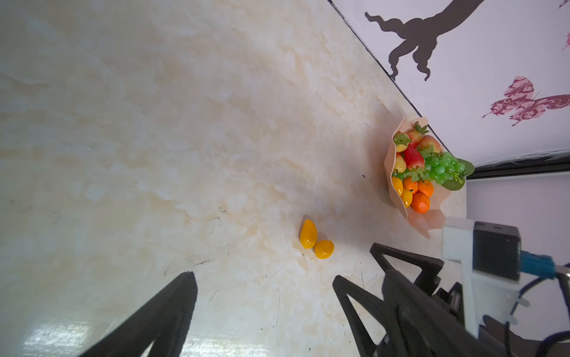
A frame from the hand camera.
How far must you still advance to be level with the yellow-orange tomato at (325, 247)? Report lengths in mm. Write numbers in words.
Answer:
one hundred sixty-three millimetres
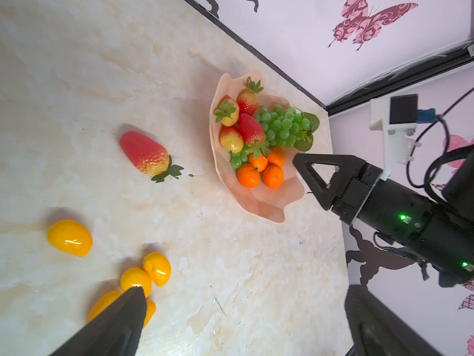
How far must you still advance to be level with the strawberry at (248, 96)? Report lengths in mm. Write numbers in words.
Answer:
three hundred twenty-four millimetres
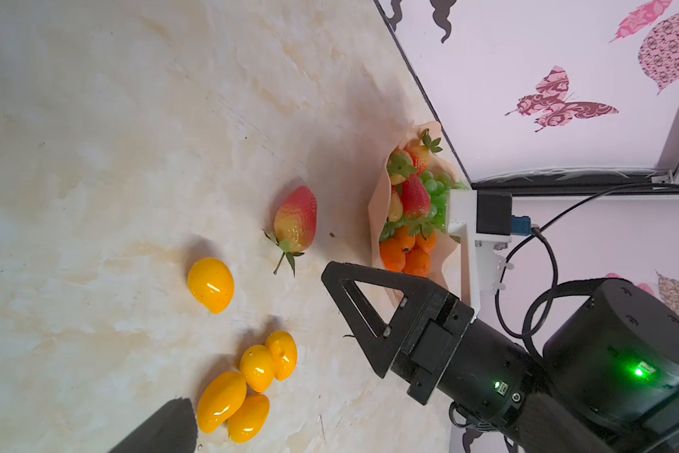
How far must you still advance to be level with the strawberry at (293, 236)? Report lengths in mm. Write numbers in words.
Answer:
one hundred ninety-seven millimetres
